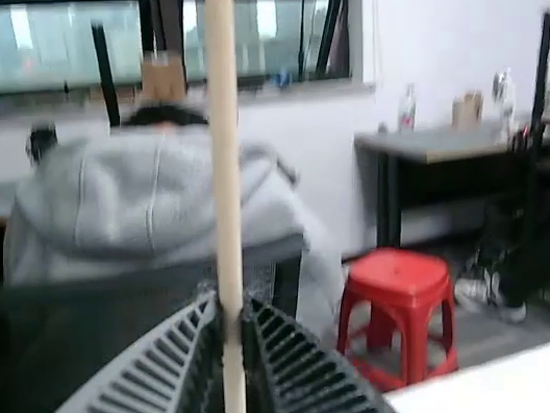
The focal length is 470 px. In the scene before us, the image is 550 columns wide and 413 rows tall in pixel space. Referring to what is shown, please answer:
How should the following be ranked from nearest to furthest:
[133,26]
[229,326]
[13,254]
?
[229,326]
[13,254]
[133,26]

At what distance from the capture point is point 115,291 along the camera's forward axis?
40.7 centimetres

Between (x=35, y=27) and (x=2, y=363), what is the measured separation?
1.21 meters

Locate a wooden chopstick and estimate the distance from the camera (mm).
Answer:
(223, 153), 111 mm

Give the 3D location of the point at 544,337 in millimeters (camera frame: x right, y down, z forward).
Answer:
(715, 348, 1312)

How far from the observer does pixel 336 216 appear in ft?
5.37

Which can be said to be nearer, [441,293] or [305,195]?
[441,293]

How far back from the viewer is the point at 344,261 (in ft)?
5.52

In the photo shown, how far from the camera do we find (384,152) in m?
1.53

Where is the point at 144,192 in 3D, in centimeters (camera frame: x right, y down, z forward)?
(-14.9, -1.6, 53.2)

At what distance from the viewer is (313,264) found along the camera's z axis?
1.957 feet

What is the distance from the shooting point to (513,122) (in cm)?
145.0

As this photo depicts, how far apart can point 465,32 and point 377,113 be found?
413 millimetres

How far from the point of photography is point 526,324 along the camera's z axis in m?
1.36

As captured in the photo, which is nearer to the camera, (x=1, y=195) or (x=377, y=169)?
(x=1, y=195)

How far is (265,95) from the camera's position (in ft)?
4.78

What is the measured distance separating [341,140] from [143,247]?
115.6 centimetres

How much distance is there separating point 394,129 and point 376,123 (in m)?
0.07
